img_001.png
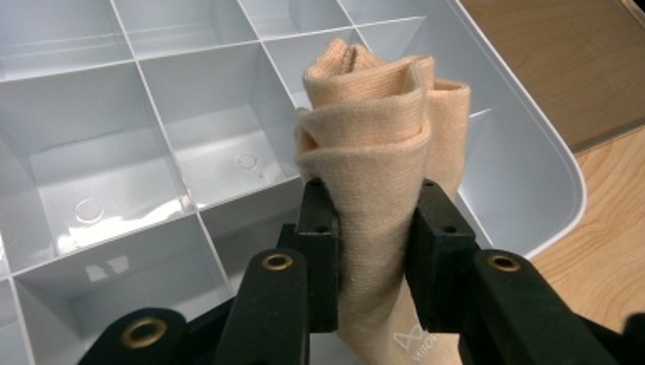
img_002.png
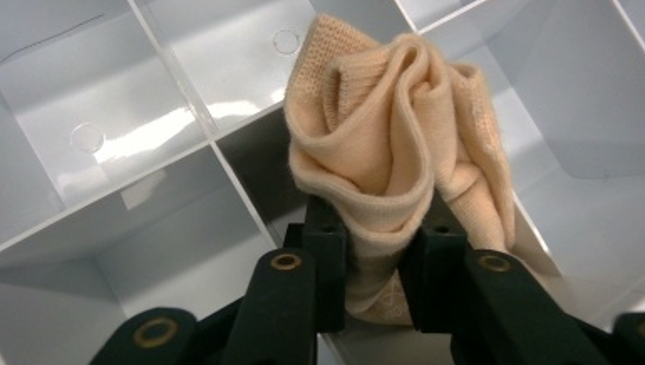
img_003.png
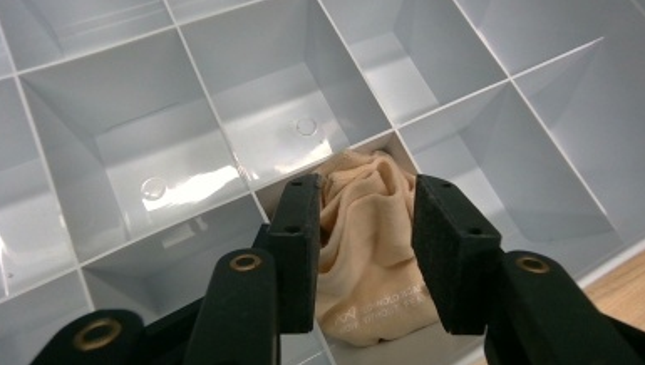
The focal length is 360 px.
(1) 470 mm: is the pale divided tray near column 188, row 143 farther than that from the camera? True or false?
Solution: False
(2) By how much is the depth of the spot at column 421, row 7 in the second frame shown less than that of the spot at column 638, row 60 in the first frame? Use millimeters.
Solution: 253 mm
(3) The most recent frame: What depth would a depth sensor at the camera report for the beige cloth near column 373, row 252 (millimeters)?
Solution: 147 mm
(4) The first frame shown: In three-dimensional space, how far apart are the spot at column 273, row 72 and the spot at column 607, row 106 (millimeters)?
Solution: 354 mm
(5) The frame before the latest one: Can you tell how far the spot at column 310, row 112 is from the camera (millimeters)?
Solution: 73 mm
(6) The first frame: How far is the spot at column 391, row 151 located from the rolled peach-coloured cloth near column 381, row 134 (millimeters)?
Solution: 4 mm
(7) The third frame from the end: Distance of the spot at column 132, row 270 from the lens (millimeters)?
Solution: 172 mm
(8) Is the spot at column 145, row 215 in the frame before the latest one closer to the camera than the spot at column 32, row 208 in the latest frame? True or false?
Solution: True
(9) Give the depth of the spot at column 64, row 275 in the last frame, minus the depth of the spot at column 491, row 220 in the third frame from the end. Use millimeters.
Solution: -114 mm
